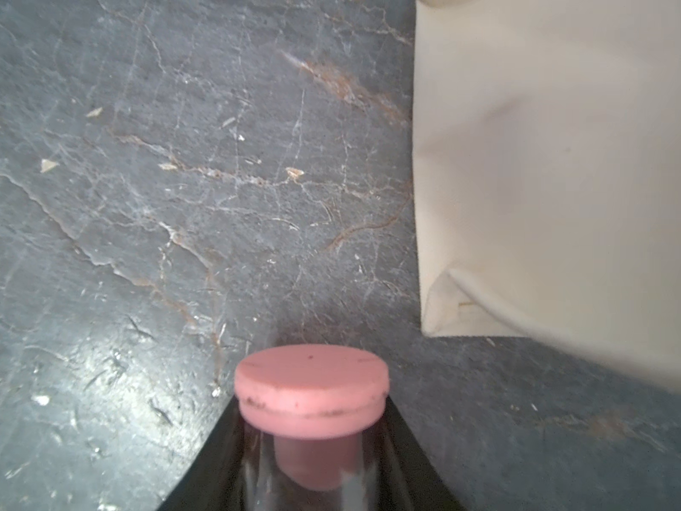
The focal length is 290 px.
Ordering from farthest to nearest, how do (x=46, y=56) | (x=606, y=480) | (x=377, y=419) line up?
(x=606, y=480), (x=46, y=56), (x=377, y=419)

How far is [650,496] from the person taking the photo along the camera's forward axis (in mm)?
120

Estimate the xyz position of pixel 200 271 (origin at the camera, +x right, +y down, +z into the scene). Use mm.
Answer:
(-51, 5, 99)

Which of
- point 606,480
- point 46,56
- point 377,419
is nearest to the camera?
point 377,419

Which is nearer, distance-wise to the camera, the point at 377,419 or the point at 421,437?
the point at 377,419

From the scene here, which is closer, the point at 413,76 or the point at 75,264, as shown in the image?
the point at 75,264

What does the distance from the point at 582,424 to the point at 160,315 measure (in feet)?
0.53

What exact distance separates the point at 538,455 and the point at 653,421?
0.163ft

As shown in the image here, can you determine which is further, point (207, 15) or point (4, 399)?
point (207, 15)

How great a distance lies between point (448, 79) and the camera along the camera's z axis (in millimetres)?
115

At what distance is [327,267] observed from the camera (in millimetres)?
107

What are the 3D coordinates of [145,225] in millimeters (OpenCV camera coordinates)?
(-71, -10, 97)

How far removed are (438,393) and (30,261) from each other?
0.15m

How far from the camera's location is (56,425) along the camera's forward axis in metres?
0.09

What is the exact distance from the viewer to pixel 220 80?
0.349 ft

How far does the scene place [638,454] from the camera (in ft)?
0.40

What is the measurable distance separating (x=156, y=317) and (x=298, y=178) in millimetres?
69

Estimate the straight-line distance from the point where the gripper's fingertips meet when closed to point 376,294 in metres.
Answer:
0.04

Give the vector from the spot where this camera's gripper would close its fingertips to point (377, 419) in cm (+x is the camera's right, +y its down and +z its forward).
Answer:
(1.8, -1.0, -2.1)

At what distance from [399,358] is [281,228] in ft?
0.20

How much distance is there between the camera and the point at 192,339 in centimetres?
9.6

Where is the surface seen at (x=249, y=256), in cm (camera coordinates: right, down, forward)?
(-3.4, 0.0, 10.2)

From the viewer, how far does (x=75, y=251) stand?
0.302ft

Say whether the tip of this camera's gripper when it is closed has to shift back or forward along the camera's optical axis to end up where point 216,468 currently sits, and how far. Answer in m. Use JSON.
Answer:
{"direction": "back", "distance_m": 0.032}

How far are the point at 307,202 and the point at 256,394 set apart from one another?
6.5cm

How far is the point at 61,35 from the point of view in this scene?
0.319 ft

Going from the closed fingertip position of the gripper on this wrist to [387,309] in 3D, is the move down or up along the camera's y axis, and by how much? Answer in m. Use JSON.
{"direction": "up", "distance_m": 0.030}
